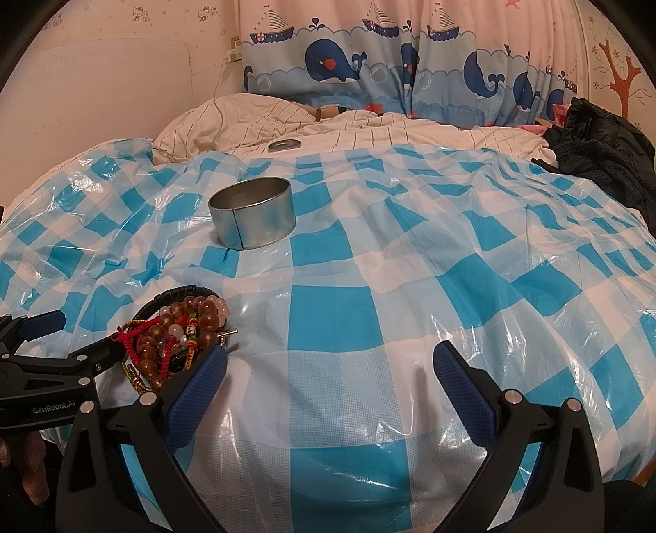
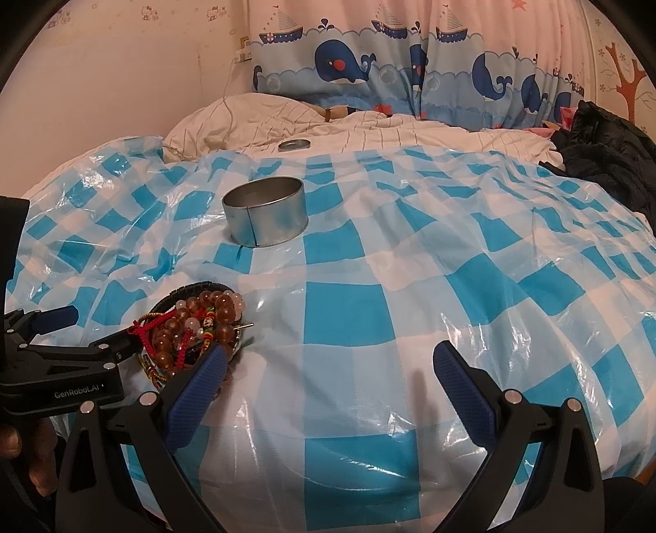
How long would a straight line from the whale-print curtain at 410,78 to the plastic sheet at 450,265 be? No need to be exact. ~42 in.
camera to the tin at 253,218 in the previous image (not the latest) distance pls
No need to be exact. ~10 in.
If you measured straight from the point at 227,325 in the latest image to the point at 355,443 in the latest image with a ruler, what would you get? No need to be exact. ~4 in.
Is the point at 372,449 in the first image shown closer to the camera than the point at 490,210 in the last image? Yes.
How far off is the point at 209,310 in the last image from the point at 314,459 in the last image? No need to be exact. ~4 in.
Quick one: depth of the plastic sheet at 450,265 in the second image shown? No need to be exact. ~8 in.
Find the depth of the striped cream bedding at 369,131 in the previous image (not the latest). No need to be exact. ~29 in.
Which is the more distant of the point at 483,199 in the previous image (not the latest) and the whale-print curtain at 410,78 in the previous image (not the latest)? The whale-print curtain at 410,78 in the previous image (not the latest).
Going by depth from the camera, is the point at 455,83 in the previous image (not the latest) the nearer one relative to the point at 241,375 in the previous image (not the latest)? No.
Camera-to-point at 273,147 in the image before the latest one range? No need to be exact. ~28 in.
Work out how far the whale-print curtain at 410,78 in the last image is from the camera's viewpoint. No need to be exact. ~32 in.
